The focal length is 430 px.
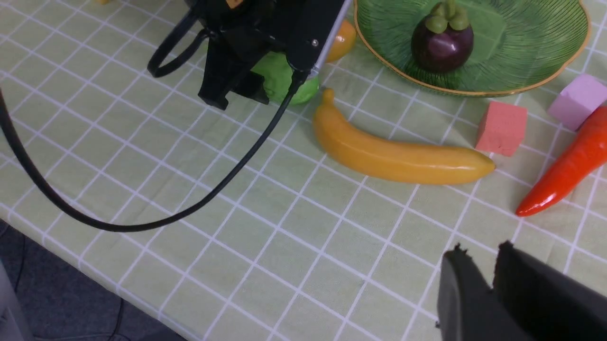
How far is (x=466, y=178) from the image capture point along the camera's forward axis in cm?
40.7

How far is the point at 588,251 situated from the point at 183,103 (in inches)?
16.88

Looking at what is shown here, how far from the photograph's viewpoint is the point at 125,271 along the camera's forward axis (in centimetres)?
39.7

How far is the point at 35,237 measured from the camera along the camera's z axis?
16.66 inches

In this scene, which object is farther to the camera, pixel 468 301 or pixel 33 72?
pixel 33 72

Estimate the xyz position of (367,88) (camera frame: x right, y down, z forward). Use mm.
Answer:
(61, -100, 480)

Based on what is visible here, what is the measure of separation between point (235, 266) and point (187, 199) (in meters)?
0.087

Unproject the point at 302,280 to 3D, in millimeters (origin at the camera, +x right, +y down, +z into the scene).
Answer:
(-9, 92, 387)

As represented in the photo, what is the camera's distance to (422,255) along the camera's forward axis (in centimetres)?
39.1

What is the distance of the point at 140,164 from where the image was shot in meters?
0.447

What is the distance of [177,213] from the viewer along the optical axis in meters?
0.421

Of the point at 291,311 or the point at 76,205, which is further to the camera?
the point at 76,205

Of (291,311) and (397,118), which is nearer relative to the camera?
(291,311)

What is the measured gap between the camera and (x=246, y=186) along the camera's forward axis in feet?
1.416

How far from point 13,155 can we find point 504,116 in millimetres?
506

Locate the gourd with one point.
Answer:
(285, 82)

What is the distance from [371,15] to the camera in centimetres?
50.9

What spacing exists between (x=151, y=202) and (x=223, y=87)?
0.144 m
